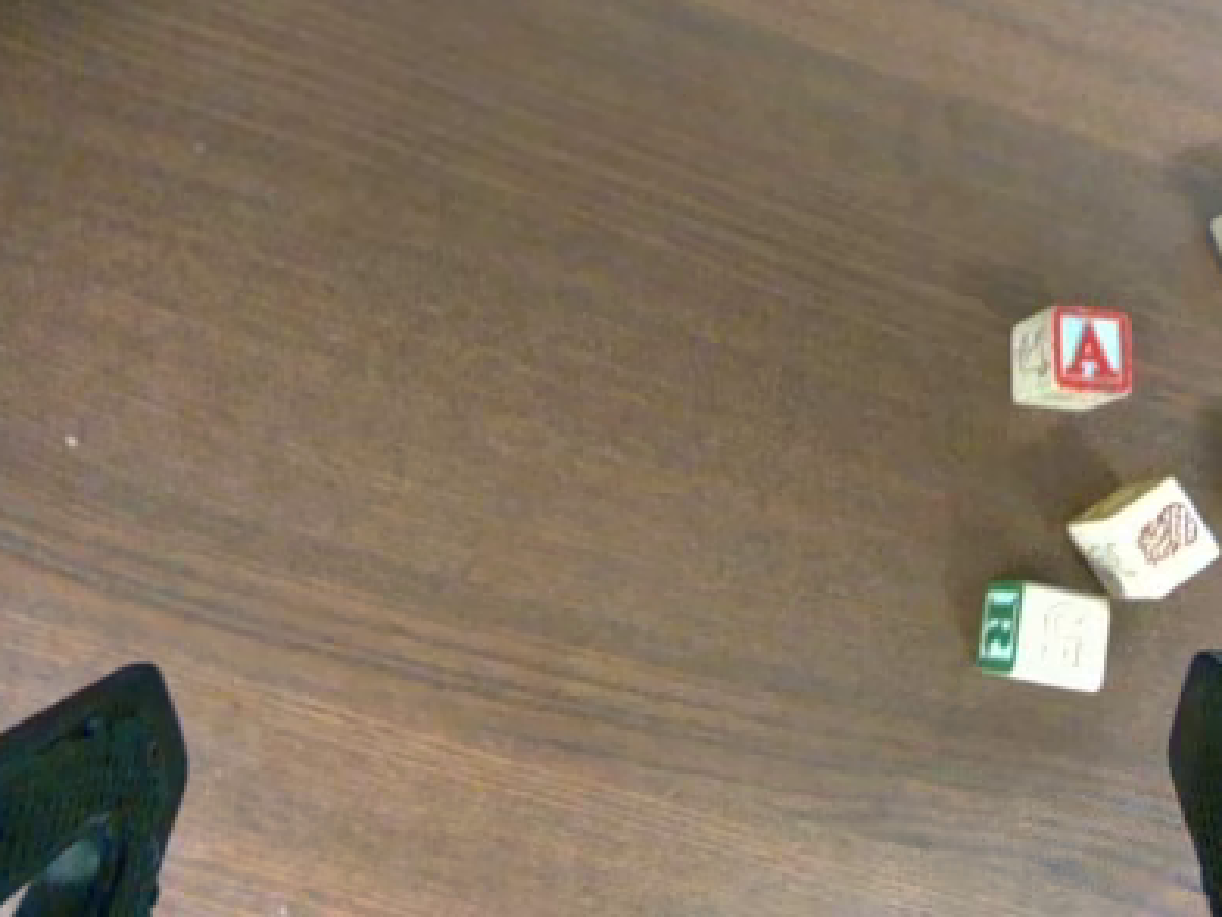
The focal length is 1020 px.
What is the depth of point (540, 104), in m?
0.380
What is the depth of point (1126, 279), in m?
0.401
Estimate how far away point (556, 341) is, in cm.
35.8
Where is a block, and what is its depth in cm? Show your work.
Pixel: (1045, 625)
Edge pixels: (984, 624), (1103, 646)
Span in the image = √((1103 − 984)² + (646 − 624)²) = 121 px
Actual span ≈ 3.8 cm
Distance from the camera = focal length × actual span / span in the image = 1020 × 3.8 / 121 = 32.0 cm
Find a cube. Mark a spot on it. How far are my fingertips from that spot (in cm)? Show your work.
Where the fingertips would meet: at (675, 717), depth ≈ 9.5 cm
Cube: at (1142, 538), depth ≈ 34.1 cm
Forward = object depth − fingertip depth = 34.1 − 9.5 = 24.6 cm
Right of the fingertips ≈ 15.6 cm
Down from the fingertips ≈ 2.7 cm
Total distance = √(forward² + right² + down²) = √(24.6² + 15.6² + 2.7²) = 29.3 cm
